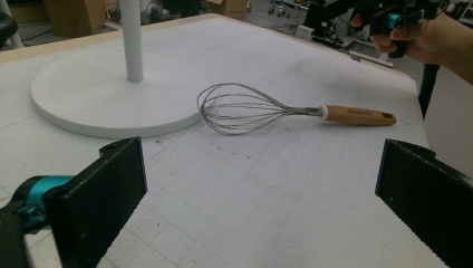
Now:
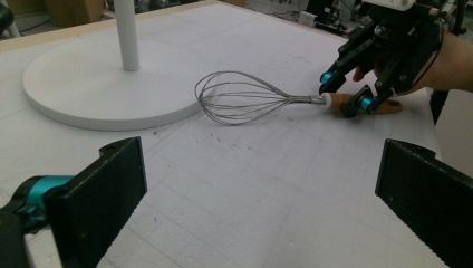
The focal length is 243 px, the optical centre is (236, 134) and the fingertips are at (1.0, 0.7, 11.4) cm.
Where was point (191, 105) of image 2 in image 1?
[193, 115]
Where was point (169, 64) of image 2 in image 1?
[171, 75]
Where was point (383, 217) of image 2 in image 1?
[377, 224]
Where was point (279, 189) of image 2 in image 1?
[277, 197]
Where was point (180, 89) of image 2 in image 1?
[182, 100]
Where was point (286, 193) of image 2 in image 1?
[284, 201]
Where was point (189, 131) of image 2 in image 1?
[190, 140]
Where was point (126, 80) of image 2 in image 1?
[130, 91]
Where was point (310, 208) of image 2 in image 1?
[307, 215]
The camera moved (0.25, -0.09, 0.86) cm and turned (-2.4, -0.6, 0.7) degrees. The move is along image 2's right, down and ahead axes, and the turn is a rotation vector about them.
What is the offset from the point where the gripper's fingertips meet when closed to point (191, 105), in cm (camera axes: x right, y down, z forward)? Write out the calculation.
Same point in image 1: (193, 115)
Lens distortion: small
Corrected for the turn = (193, 115) rotated by (2.4, 0.6, -0.7) degrees = (195, 105)
Parallax in x = 195 − 191 = 4 px, too small to triangulate
Estimated depth ≈ 25.3 cm
Right of the camera = (x − centre x) × depth / focal length = (191 − 236) × 25.3 / 243 = -4.7 cm
Down from the camera = (y − centre y) × depth / focal length = (105 − 134) × 25.3 / 243 = -3.0 cm
Offset = (right, down, depth) − fingertips = (-4.7, -3.0, 25.3) − (1.0, 0.7, 11.4) = (-5.7, -3.7, 13.9) cm
If I closed now, would that point be between the fingertips? no
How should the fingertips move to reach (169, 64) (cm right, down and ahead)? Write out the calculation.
Same point in image 1: (171, 75)
Lens distortion: small
Corrected for the turn = (171, 75) rotated by (2.4, 0.6, -0.7) degrees = (172, 65)
Parallax in x = 172 − 169 = 3 px, too small to triangulate
Estimated depth ≈ 31.5 cm
Right of the camera = (x − centre x) × depth / focal length = (169 − 236) × 31.5 / 243 = -8.7 cm
Down from the camera = (y − centre y) × depth / focal length = (64 − 134) × 31.5 / 243 = -9.1 cm
Offset = (right, down, depth) − fingertips = (-8.7, -9.1, 31.5) − (1.0, 0.7, 11.4) = (-9.7, -9.8, 20.1) cm
If I closed now, would that point be between the fingertips? no
